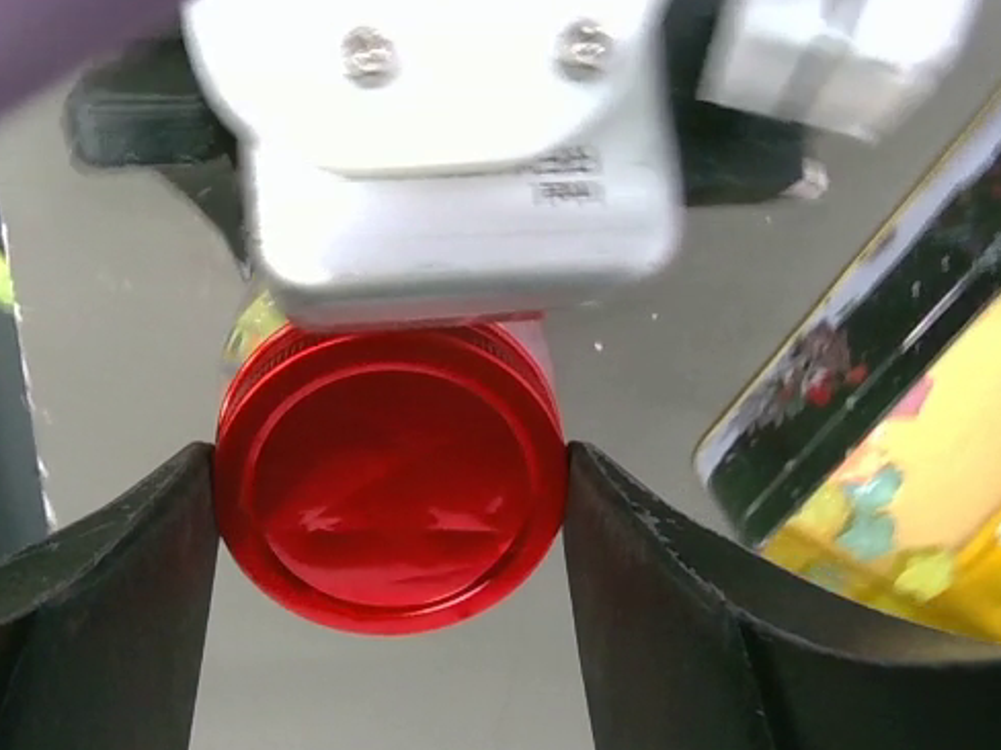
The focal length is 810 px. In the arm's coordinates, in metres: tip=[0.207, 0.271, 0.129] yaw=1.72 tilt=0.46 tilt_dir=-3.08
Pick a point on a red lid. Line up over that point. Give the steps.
Red lid: at (390, 474)
Going straight down, the gripper lands at: (396, 461)
Gap right in the picture ≈ -0.002 m
Gap up in the picture ≈ 0.003 m
Picture right, in the arm's axes = (cos(yaw), sin(yaw)) = (cos(1.72), sin(1.72)) = (-0.149, 0.989)
Picture up, in the arm's axes = (-sin(yaw), cos(yaw)) = (-0.989, -0.149)
Move = gap right × picture right + gap up × picture up = -0.002 × (-0.149, 0.989) + 0.003 × (-0.989, -0.149) = (-0.003, -0.002) m
Target = tip + move = (0.207, 0.271) + (-0.003, -0.002) = (0.204, 0.269) m
Length of the move = √((-0.003)² + (-0.002)²) = 0.004 m
Lined up to begin with (within 0.02 m)? 0.004 < 0.02, so yes
